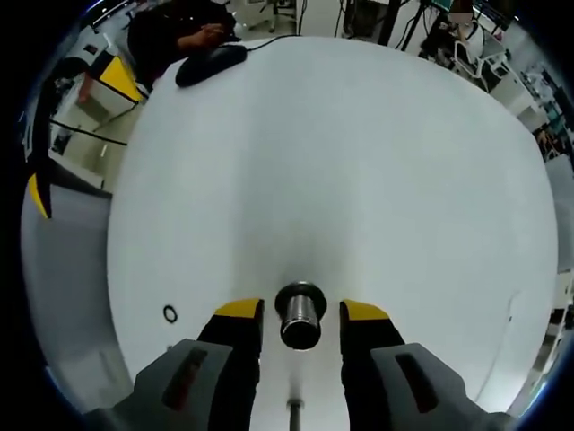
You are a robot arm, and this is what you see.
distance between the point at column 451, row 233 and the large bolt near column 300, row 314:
0.170 m
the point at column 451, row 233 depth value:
0.143 m
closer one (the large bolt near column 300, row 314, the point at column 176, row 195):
the large bolt near column 300, row 314
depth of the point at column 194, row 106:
0.181 m
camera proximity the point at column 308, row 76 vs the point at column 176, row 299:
the point at column 176, row 299
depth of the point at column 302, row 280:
0.142 m
